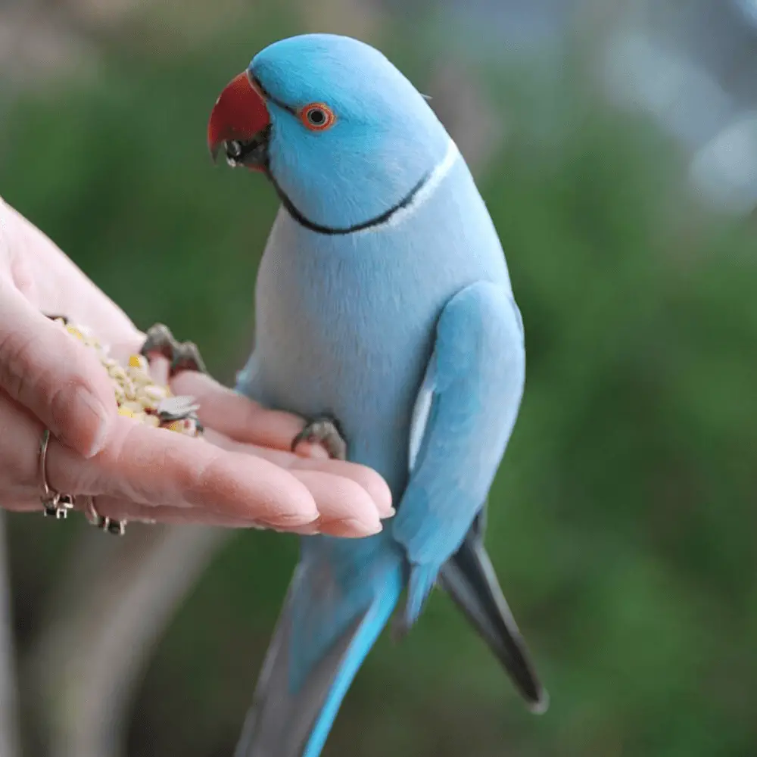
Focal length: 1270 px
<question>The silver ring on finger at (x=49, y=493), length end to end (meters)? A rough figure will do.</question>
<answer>0.02</answer>
